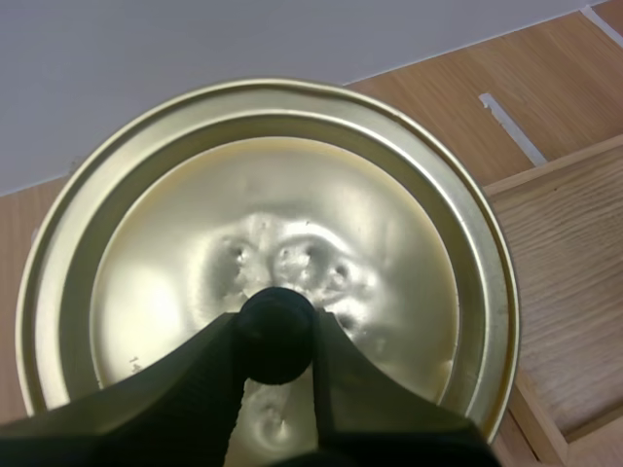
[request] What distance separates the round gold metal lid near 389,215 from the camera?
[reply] 6.5 in.
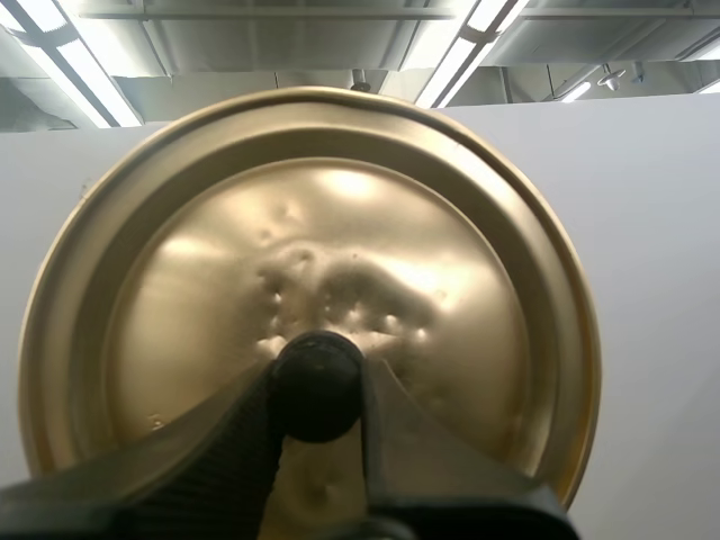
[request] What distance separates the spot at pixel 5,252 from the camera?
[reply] 14.3 in.
